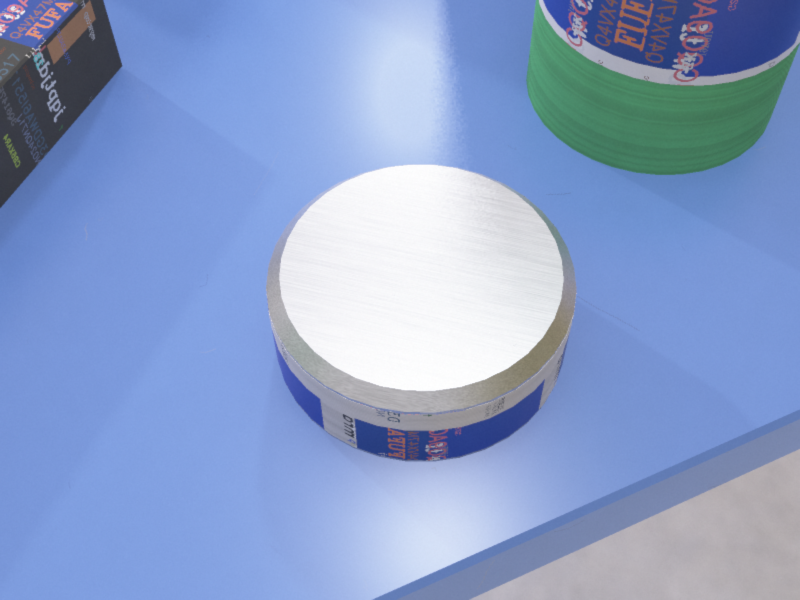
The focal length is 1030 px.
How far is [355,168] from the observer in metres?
0.35

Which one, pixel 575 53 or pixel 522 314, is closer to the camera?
pixel 522 314

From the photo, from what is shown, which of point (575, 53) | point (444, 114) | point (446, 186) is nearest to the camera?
point (446, 186)

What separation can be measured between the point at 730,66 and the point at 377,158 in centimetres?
11.7

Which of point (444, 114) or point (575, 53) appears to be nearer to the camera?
point (575, 53)

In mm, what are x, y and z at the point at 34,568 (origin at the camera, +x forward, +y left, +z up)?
(267, 95, -70)

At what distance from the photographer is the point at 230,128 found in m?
0.36

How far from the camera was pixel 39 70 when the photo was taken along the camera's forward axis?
1.098 ft

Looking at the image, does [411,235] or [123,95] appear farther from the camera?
[123,95]

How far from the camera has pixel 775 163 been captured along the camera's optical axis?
349 mm

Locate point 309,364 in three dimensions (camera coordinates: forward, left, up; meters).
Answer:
(0.265, 0.023, -0.017)

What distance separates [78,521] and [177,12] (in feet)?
0.69

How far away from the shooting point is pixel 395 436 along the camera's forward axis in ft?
0.88

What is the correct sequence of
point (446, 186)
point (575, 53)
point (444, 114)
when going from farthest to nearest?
point (444, 114), point (575, 53), point (446, 186)

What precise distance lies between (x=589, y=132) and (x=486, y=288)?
0.09 metres

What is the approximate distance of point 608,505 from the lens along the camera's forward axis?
279mm

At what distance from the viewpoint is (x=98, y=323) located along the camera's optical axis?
12.29 inches

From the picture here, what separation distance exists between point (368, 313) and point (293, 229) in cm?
3.6

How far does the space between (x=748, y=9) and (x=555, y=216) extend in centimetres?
8.5

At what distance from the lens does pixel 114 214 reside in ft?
1.11

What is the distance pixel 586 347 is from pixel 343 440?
0.08 meters

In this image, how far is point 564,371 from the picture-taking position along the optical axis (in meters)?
0.30

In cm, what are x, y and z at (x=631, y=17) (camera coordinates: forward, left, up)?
(30.0, -6.8, 8.2)
